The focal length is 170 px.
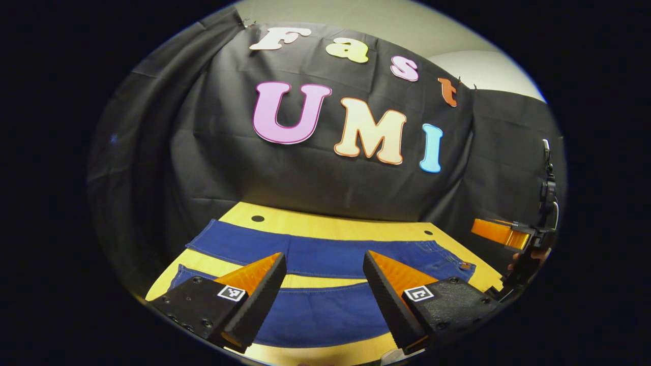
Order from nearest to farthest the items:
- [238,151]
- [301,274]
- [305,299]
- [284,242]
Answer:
[305,299], [301,274], [284,242], [238,151]

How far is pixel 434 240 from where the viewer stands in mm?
568

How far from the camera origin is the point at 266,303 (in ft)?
0.253

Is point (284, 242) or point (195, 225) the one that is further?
point (195, 225)

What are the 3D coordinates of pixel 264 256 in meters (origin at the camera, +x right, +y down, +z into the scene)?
(-0.159, 0.209, 0.369)

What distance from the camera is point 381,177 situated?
26.89 inches

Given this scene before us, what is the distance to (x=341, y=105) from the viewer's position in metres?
0.583

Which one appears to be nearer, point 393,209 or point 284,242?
point 284,242

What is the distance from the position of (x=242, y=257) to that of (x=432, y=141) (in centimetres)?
95.9

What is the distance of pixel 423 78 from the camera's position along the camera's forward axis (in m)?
0.610

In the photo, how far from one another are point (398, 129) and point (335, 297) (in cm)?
74.0

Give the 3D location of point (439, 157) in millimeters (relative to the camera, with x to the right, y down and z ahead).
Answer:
(604, -175, 701)

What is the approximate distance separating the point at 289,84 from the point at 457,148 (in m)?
0.963

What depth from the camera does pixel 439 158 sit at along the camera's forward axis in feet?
2.303

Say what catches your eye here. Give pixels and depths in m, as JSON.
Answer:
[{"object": "yellow wooden table", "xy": [330, 229], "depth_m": 0.599}]

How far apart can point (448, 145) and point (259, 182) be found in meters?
0.998

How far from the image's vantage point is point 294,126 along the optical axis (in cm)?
57.5

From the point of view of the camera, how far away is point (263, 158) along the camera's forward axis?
60.4 cm
